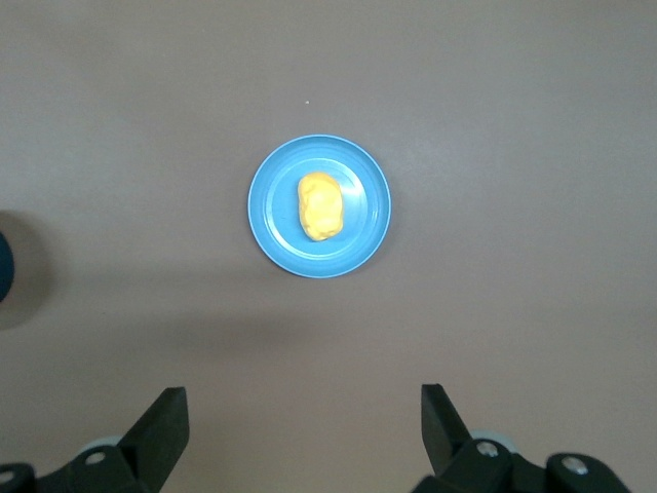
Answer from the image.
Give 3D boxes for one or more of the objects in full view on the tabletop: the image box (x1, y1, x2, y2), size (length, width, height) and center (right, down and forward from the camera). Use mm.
blue plate: [248, 135, 391, 278], [193, 192, 18], [-12, -55, 561] mm

